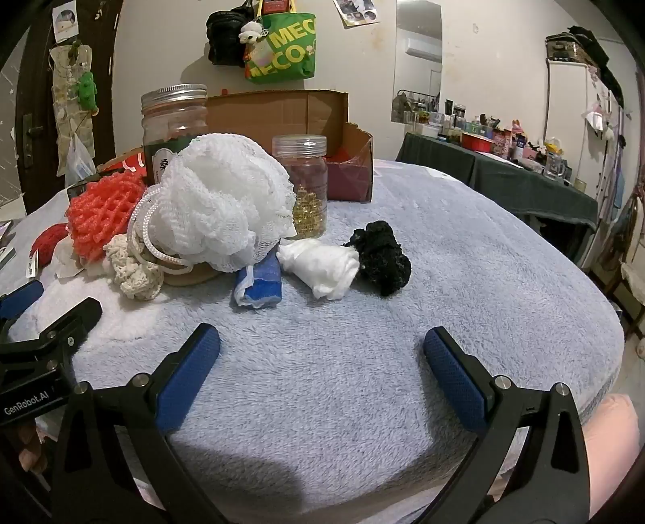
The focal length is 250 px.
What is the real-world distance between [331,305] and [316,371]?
0.041 m

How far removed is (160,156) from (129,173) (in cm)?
3.4

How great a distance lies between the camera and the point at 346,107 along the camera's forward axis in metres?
0.401

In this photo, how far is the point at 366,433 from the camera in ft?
0.234

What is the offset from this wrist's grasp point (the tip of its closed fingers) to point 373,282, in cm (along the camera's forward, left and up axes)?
(1.7, -3.1, 2.2)

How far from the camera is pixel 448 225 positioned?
0.224 meters

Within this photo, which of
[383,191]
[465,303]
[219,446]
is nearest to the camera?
[219,446]

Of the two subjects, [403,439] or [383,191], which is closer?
[403,439]

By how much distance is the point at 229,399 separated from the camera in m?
0.080

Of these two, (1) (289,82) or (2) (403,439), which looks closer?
(2) (403,439)

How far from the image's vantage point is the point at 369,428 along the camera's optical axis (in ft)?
0.240

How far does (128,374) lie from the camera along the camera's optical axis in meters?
0.079

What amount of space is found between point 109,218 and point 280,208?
0.127 m

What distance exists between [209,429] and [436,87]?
1605 millimetres

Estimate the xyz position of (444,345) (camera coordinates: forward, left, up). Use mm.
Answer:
(86, -50, -35)

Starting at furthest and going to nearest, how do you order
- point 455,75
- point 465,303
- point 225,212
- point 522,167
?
point 455,75
point 522,167
point 465,303
point 225,212

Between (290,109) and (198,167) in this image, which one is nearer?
(198,167)

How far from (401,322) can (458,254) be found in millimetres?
98

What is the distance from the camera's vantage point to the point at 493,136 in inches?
37.37

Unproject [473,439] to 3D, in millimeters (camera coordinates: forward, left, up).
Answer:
(63, -59, -70)

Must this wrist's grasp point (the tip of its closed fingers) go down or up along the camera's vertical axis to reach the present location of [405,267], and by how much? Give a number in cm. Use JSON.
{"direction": "up", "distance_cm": 3.1}

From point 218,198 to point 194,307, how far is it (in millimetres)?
61

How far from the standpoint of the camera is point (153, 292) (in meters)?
0.120

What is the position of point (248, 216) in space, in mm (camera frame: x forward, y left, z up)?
(113, 33, 19)

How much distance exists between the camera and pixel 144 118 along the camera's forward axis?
0.132 metres

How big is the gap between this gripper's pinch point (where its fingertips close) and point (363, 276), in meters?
0.041

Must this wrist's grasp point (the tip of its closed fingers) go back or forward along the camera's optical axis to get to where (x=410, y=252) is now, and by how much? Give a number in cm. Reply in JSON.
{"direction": "forward", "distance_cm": 4.8}
